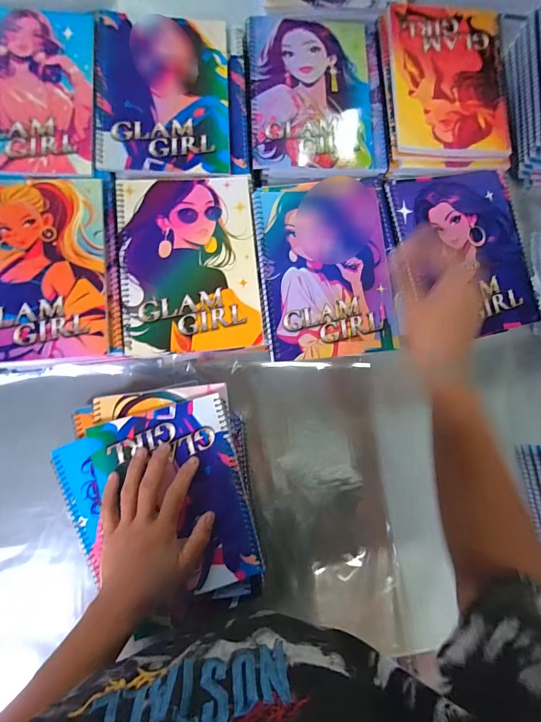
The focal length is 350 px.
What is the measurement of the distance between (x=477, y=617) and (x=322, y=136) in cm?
49.4

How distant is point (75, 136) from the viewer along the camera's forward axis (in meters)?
0.385

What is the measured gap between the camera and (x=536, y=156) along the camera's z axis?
46.0 cm

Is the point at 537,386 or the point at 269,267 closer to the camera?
the point at 269,267

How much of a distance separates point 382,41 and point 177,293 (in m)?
0.413

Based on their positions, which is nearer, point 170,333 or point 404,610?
point 170,333

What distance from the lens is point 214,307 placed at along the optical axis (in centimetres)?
38.3

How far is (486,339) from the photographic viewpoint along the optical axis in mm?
493

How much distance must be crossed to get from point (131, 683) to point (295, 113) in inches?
22.21

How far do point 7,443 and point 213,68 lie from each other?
1.660 feet

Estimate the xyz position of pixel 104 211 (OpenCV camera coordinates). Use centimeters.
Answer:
(-18.3, -16.5, 38.5)

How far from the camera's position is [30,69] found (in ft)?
1.284

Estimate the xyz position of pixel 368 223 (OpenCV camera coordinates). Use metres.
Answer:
(0.116, -0.162, 0.412)

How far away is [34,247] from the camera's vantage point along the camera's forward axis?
37.1 cm

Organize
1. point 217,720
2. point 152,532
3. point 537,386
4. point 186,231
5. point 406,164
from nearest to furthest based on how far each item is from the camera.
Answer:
point 217,720
point 152,532
point 186,231
point 406,164
point 537,386

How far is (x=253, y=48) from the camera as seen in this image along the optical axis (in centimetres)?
42.1

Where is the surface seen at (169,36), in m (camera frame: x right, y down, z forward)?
(-0.119, -0.384, 0.413)

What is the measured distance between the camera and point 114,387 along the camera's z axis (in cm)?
43.3

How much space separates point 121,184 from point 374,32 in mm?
378

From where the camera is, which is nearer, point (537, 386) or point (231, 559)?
point (231, 559)

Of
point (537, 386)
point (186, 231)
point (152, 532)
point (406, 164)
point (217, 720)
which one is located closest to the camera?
point (217, 720)

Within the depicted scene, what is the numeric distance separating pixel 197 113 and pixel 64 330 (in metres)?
0.290

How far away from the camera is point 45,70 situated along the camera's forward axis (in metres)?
0.393
